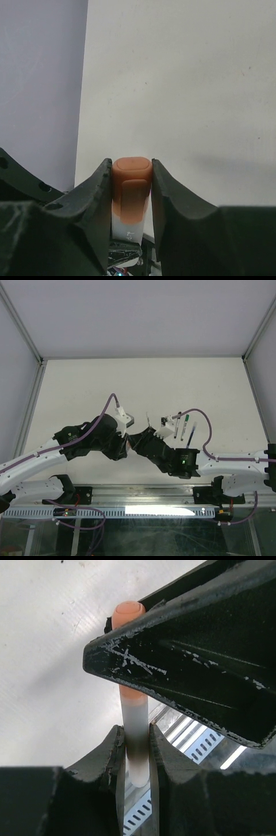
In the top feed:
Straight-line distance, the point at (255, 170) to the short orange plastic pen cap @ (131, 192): 0.18 metres.
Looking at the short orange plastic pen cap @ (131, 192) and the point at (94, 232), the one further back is the short orange plastic pen cap @ (131, 192).
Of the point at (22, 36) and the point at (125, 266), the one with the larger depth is the point at (22, 36).
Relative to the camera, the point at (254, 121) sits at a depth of 0.26 metres.
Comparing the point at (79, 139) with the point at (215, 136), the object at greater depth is the point at (79, 139).
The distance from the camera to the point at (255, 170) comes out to 0.25 metres.
